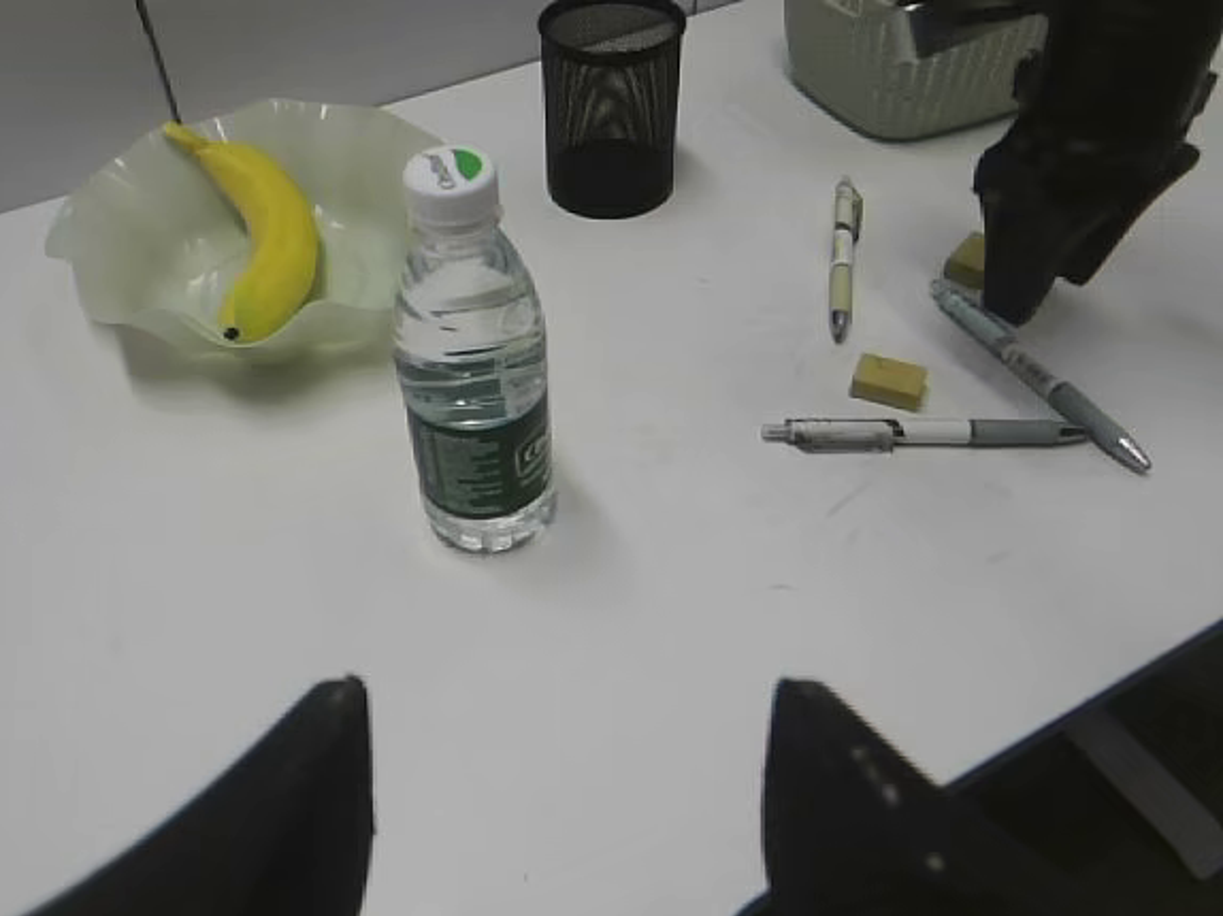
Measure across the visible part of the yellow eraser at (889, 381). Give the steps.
Real size ≈ 3.3 cm
Endpoints: (856, 373), (926, 391)
Apparent size = √((926 - 856)² + (391 - 373)²) = 72 px
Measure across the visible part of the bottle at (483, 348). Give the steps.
Real size ≈ 5.5 cm
Endpoints: (394, 354), (543, 345)
Apparent size = √((543 - 394)² + (354 - 345)²) = 149 px
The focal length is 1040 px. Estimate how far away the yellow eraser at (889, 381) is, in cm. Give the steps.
Depth = focal length · real size / apparent size = 1040 · 3.3 / 72 = 47.7 cm
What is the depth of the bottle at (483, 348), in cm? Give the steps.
Depth = focal length · real size / apparent size = 1040 · 5.5 / 149 = 38.4 cm
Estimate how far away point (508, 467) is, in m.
0.415
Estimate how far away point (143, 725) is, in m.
0.403
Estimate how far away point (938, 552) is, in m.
0.442
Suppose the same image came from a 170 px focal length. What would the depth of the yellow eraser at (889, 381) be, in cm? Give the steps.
Depth = focal length · real size / apparent size = 170 · 3.3 / 72 = 7.8 cm
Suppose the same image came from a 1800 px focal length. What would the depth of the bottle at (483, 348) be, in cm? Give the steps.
Depth = focal length · real size / apparent size = 1800 · 5.5 / 149 = 66.4 cm
